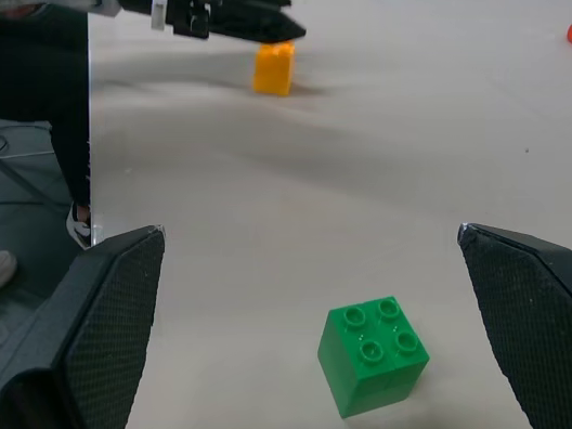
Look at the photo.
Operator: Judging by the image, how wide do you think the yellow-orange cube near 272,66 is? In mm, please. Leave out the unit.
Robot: 32
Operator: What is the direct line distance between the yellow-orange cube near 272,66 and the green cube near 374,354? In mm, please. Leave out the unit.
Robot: 261
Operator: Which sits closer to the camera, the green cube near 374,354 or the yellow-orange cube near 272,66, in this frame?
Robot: green cube
